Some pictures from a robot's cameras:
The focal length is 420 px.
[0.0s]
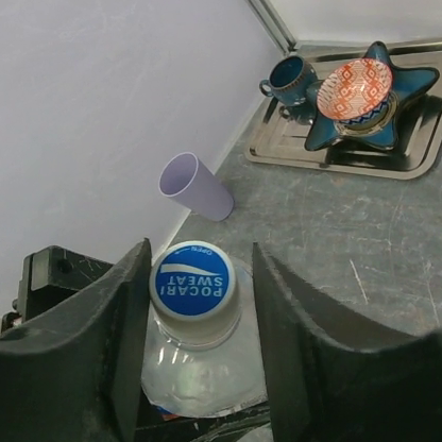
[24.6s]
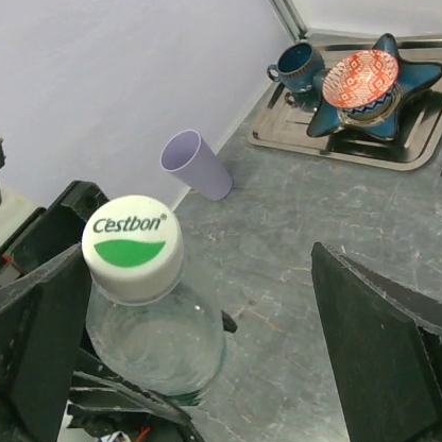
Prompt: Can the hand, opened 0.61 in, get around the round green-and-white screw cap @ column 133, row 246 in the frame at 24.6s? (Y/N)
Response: N.

